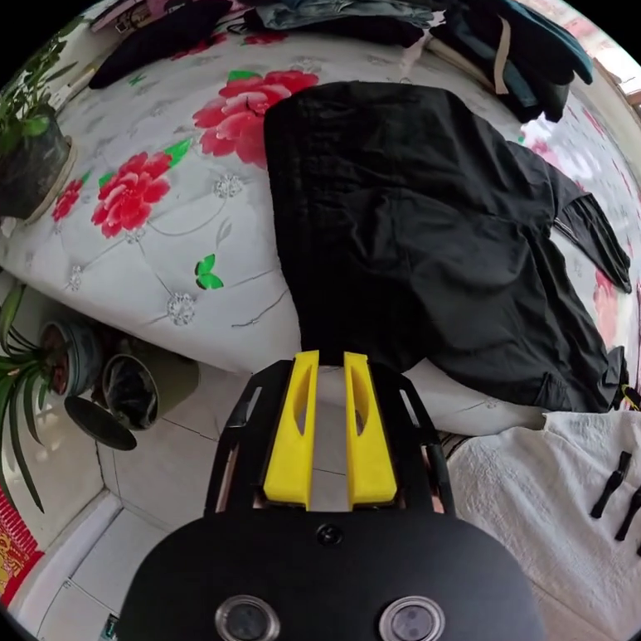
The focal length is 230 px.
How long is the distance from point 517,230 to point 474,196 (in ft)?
0.342

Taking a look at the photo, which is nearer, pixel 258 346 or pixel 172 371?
pixel 258 346

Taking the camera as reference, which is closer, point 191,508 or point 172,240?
point 172,240

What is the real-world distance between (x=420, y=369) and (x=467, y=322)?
0.296ft

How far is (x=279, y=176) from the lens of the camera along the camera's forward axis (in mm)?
282

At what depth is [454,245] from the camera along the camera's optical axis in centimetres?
29.0

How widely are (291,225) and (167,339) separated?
0.225 meters

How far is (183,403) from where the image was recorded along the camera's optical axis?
1.250m

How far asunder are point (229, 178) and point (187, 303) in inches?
7.21

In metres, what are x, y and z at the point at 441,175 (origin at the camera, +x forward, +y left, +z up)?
(0.277, -0.168, 0.216)

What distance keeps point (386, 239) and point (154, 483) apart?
2.043 m

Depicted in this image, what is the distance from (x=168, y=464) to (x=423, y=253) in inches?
72.50

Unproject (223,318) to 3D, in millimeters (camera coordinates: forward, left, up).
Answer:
(278, 120, 6)

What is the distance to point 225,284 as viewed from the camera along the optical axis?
0.278 metres

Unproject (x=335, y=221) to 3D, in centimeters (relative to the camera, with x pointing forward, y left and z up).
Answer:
(27.8, -1.7, 12.3)

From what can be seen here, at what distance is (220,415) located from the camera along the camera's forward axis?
125.3cm

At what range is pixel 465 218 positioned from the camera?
0.293 meters

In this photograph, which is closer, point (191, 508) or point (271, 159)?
point (271, 159)

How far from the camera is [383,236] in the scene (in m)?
0.278

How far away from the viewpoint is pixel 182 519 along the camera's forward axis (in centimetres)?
115.7

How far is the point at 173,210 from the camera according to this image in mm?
279
